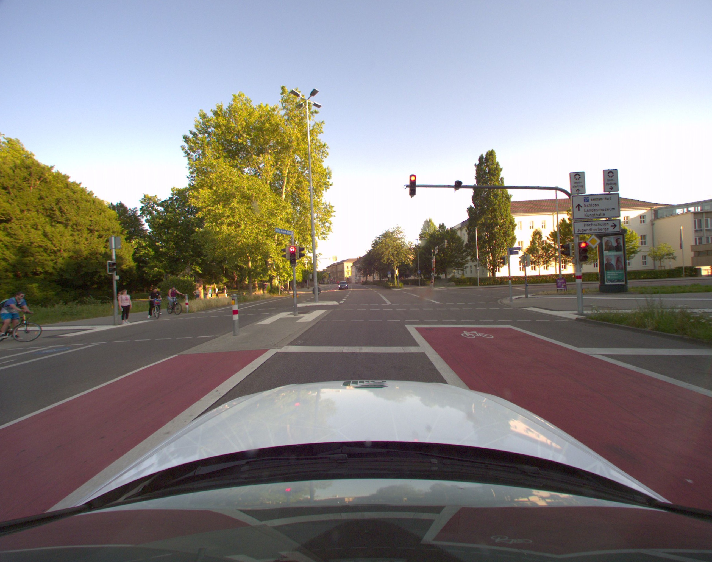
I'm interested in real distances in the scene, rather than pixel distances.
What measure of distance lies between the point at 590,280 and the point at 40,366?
50936 mm

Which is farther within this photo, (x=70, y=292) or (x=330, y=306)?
(x=70, y=292)

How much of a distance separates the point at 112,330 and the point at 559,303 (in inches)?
861

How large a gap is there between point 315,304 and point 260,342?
1092cm

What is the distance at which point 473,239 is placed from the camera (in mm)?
43508

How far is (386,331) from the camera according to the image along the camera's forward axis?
7.89m

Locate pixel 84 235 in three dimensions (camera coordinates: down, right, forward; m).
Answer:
(-4.64, -29.22, 28.13)

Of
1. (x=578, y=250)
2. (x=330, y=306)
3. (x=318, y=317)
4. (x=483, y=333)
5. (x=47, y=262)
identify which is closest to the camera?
(x=483, y=333)

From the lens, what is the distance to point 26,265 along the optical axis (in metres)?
24.9

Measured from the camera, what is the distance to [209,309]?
19279mm

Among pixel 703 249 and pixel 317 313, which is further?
pixel 703 249

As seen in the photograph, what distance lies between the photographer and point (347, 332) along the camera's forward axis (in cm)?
780

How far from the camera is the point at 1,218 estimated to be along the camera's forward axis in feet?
83.5

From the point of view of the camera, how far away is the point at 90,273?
2875cm

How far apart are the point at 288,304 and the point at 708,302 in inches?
871

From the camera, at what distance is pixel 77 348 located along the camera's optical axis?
779 cm

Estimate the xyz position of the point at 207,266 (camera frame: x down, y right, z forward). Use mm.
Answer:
(-2554, -30937, 53605)

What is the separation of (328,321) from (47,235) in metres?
34.1

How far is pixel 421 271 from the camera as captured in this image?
49.2 metres

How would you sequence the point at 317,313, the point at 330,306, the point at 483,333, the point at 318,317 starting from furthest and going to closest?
the point at 330,306
the point at 317,313
the point at 318,317
the point at 483,333

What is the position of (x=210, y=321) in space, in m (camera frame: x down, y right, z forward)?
(1.90, -6.89, 12.19)

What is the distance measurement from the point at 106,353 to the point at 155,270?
1659 inches

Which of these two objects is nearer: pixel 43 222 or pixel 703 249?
pixel 43 222
